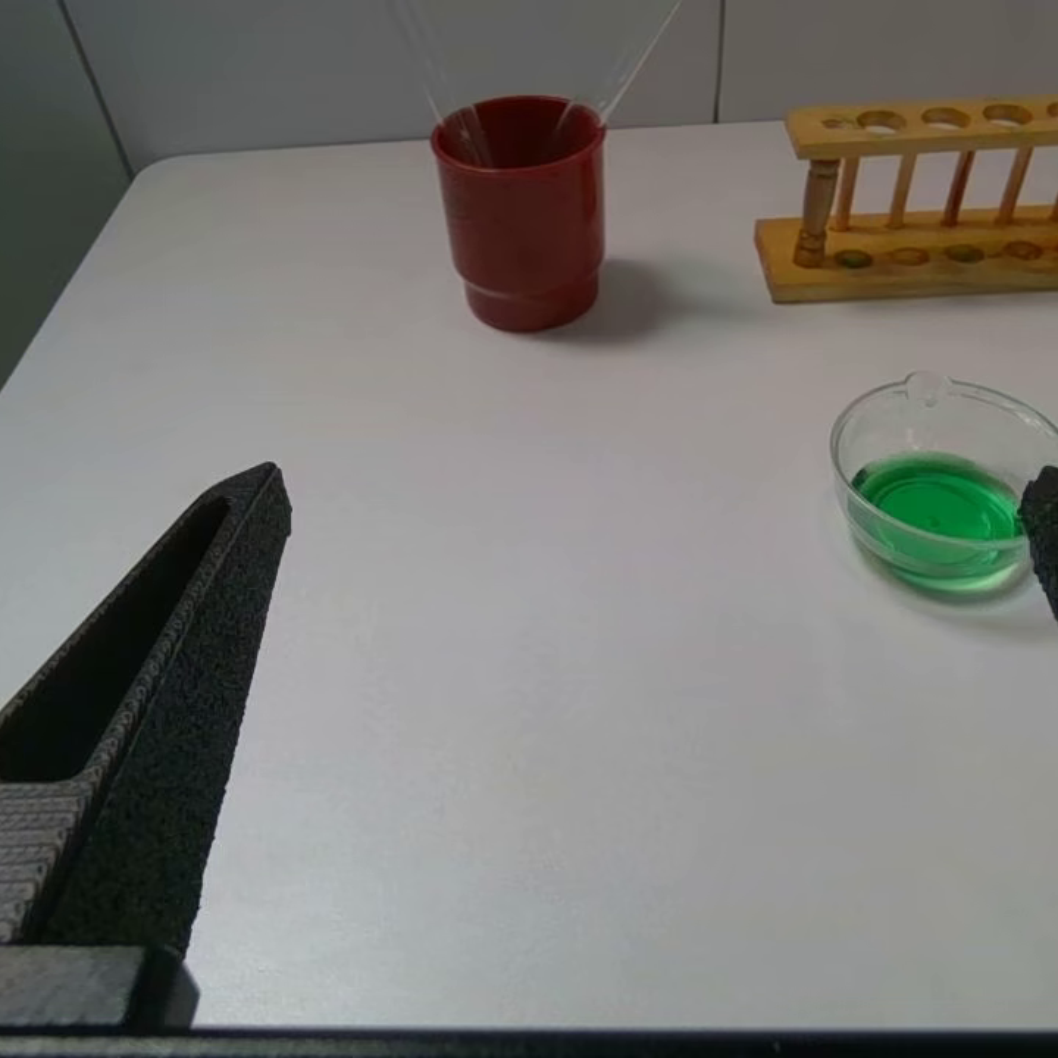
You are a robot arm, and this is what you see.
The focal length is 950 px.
Along its longest axis, how long is the red cup?
(A) 4.6 inches
(B) 2.7 inches
(A)
Grasp planning: width of the red cup?
(A) 1.4 inches
(B) 2.9 inches
(C) 6.1 inches
(B)
What distance is the red cup from the camera at?
(A) 4.8 inches
(B) 2.6 inches
(C) 16.8 inches
(D) 9.0 inches
(C)
